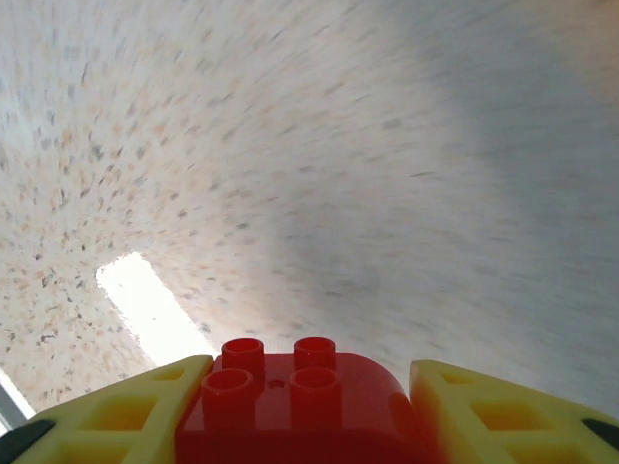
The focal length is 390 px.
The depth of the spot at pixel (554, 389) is 0.164 meters.
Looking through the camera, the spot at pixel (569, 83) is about 0.163 meters away.
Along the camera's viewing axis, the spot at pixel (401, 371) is 0.163 meters out.
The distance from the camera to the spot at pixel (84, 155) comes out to 0.161 meters.
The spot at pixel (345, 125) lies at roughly 0.162 meters from the camera.
